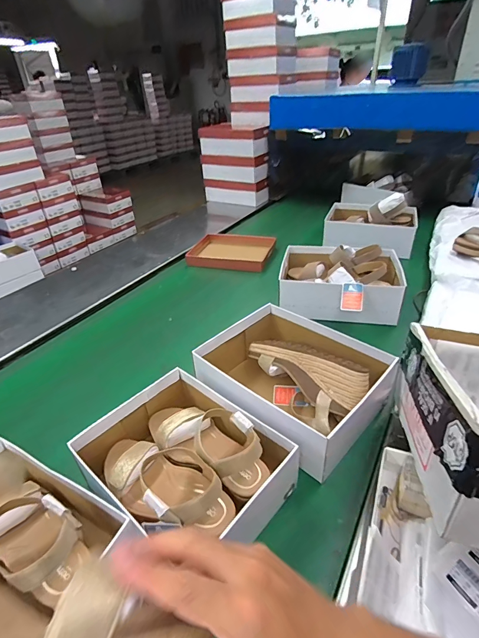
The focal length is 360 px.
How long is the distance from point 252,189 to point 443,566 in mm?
1615

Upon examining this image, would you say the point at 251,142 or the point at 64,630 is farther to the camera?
the point at 251,142

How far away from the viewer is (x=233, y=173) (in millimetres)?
1755

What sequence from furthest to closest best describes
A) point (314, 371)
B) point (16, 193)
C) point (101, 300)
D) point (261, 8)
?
point (16, 193)
point (261, 8)
point (101, 300)
point (314, 371)

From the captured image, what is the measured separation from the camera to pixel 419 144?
1.43 meters

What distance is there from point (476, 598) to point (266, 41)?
2.02 metres

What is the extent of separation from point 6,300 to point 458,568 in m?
1.18

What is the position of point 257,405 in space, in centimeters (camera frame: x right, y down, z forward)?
(2.9, 14.1, 57.8)

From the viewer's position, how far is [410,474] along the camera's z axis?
494 mm

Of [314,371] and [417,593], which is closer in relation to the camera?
[417,593]

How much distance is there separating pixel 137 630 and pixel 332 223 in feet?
4.09

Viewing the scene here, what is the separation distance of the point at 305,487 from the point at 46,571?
0.35 m

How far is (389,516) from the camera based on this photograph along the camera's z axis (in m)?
0.50

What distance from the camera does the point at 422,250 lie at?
47.38 inches

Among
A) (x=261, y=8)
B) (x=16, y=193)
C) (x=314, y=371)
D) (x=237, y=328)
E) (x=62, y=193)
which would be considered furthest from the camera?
(x=62, y=193)

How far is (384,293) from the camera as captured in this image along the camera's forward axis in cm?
85.3

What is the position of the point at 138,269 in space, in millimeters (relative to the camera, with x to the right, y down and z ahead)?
(-346, -169, 1223)

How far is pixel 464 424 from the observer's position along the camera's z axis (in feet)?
1.16

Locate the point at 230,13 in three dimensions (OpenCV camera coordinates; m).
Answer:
(-0.040, -1.417, 1.656)

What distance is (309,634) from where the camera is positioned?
0.20 meters

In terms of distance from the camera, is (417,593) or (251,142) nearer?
(417,593)

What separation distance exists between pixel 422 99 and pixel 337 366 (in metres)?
1.38

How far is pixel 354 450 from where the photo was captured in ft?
2.07
